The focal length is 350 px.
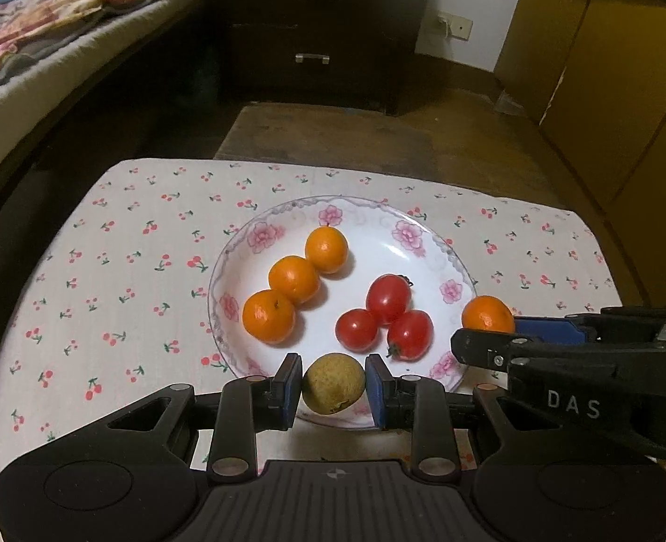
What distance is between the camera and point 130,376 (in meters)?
0.205

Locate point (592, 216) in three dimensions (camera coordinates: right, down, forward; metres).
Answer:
(0.680, -0.150, 0.730)

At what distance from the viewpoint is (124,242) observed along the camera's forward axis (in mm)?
275

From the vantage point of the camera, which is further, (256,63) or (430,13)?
(430,13)

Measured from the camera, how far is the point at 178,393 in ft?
0.292

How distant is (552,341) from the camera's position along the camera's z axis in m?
0.161

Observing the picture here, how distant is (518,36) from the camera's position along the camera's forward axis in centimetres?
95.7

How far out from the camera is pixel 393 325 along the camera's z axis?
22.7cm

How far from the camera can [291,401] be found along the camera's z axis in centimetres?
11.2

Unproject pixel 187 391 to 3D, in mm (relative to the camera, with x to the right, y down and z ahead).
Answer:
(-42, 35, 92)

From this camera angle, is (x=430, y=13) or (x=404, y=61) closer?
(x=404, y=61)

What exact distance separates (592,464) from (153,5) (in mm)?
742

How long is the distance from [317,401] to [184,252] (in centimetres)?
19.2

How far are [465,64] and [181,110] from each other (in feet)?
3.669

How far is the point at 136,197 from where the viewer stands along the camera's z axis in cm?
31.2

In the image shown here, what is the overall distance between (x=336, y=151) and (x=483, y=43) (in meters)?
1.199

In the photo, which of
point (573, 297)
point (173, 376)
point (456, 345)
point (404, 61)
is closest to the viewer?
point (456, 345)

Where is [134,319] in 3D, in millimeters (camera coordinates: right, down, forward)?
(-149, 35, 233)

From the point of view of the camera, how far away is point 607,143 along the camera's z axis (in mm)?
644

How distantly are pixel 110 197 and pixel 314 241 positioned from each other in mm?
230

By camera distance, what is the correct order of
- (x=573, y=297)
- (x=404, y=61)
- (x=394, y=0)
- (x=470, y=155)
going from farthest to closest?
(x=470, y=155)
(x=404, y=61)
(x=394, y=0)
(x=573, y=297)

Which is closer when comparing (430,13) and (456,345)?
(456,345)

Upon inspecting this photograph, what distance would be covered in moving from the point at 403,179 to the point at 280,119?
0.677 feet
